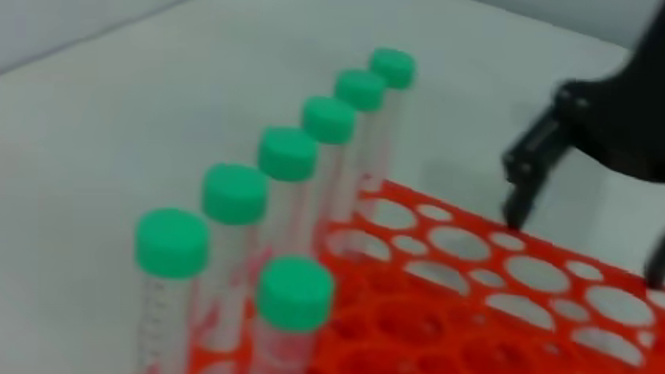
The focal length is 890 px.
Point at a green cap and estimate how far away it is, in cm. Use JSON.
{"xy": [297, 288], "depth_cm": 23.3}
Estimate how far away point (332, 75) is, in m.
0.663
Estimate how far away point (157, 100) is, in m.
0.572
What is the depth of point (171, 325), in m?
0.257
